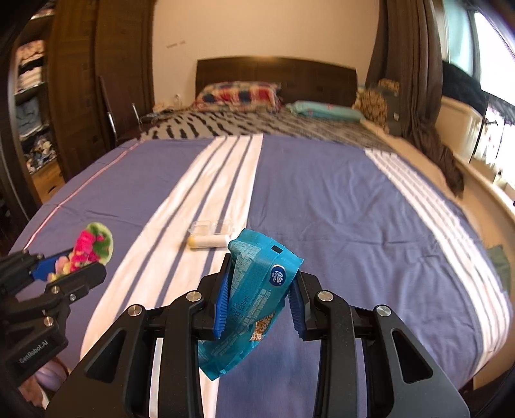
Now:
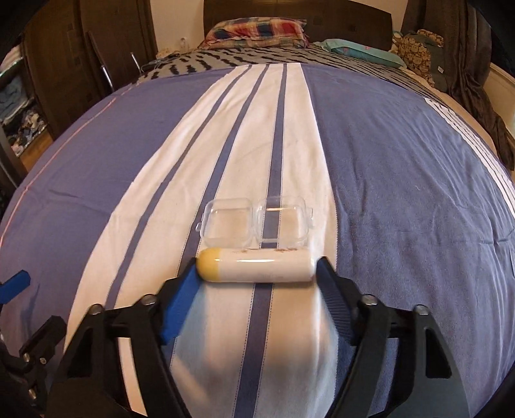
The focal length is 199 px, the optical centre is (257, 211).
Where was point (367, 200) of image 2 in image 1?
[263, 222]
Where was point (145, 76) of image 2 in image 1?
[146, 133]
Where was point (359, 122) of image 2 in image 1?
[280, 183]
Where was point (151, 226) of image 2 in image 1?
[167, 231]
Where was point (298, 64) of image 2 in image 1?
[261, 136]
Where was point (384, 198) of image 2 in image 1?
[274, 221]
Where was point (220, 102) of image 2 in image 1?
[202, 171]
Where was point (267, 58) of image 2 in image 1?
[241, 127]
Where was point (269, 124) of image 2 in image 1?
[226, 188]
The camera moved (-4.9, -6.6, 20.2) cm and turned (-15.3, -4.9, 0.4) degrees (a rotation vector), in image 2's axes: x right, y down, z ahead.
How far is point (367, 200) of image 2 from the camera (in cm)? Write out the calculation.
In image 1: (263, 222)
Lens distortion: too large to triangulate
Estimated depth ≈ 14.5 cm
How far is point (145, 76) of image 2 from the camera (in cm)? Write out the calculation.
In image 1: (146, 133)
Lens distortion: too large to triangulate
Estimated depth ≈ 62.8 cm
